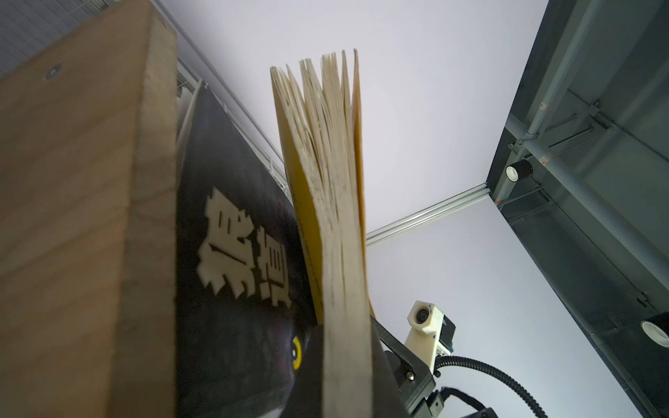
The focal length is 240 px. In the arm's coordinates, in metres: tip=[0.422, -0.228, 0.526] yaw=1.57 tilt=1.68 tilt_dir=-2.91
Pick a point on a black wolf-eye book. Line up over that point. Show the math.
Black wolf-eye book: at (245, 305)
Where the gripper would land: (239, 385)
Gap right in the picture ≈ -0.019 m (as if seen from straight overhead; perspective puts the point's pixel right of the landing spot)
Gap up in the picture ≈ 0.026 m
Picture right, in the arm's axes = (cos(yaw), sin(yaw)) = (cos(1.57), sin(1.57)) = (0.001, 1.000)
Picture up, in the arm's axes = (-sin(yaw), cos(yaw)) = (-1.000, 0.001)
Move = gap right × picture right + gap up × picture up = -0.019 × (0.001, 1.000) + 0.026 × (-1.000, 0.001) = (-0.026, -0.019) m
New position = tip + move = (0.422, -0.228) + (-0.026, -0.019) = (0.396, -0.247) m
Length of the move = √((-0.026)² + (-0.019)²) = 0.032 m
Lined up already (within 0.02 m)? 0.032 ≥ 0.02, so no
